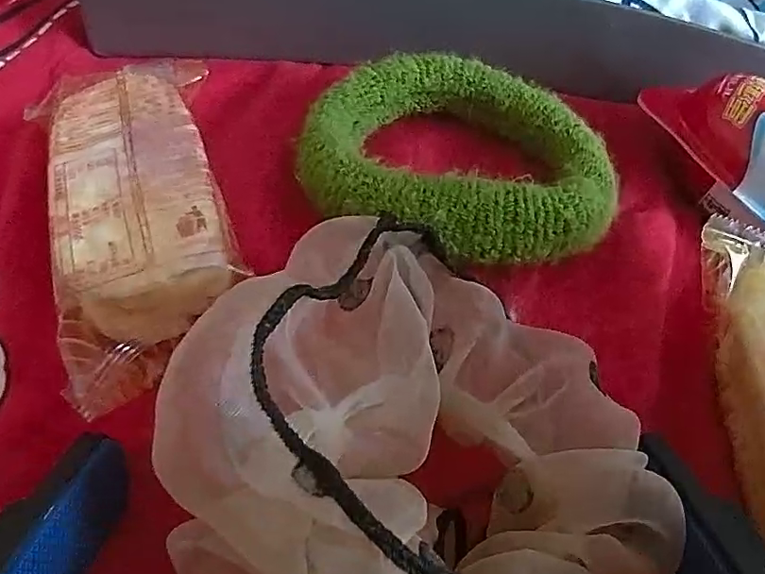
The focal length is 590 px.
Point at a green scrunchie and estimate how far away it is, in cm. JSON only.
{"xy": [482, 220], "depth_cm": 12.9}
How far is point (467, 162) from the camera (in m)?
0.16
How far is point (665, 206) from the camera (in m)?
0.16
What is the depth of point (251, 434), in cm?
8.1
